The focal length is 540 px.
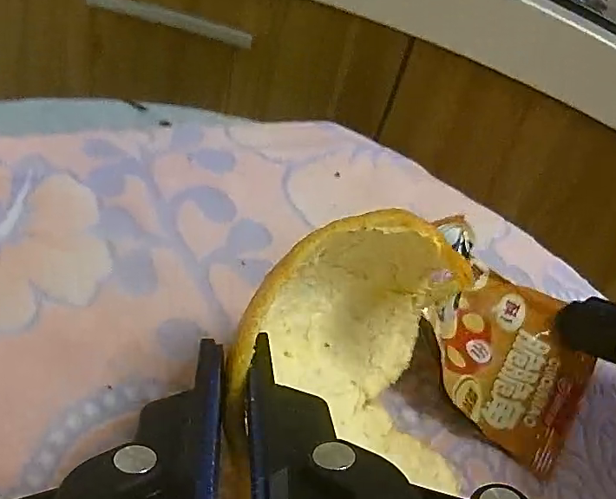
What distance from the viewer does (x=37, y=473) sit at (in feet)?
0.406

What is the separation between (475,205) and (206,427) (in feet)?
0.772

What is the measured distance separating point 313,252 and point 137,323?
0.074m

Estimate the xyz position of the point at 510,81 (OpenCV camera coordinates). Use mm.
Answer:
(138, -109, 325)

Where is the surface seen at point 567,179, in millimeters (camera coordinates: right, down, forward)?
(191, -48, 354)

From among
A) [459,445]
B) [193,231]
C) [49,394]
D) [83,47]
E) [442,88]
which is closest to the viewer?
[49,394]

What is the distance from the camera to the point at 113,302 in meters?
0.173

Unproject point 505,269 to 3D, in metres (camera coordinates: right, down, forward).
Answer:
(0.097, 0.011, 0.248)

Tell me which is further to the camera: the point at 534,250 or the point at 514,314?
the point at 534,250

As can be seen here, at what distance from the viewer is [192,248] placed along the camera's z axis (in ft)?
0.663

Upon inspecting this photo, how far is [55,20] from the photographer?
15.27 inches

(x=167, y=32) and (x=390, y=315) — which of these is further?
(x=167, y=32)

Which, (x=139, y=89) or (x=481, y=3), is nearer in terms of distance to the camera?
(x=481, y=3)

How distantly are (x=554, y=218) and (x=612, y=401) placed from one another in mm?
199

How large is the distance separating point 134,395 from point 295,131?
17.4 centimetres

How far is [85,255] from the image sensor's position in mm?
184

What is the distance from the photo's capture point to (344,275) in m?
0.142

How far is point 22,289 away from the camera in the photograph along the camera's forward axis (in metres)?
0.165

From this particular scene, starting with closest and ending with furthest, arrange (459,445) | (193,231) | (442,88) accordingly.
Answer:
(459,445) < (193,231) < (442,88)

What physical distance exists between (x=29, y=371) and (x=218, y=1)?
0.296 metres

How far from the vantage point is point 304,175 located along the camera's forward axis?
0.254 metres

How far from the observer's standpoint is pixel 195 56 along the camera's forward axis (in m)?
0.379

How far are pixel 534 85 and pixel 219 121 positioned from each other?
8.05 inches
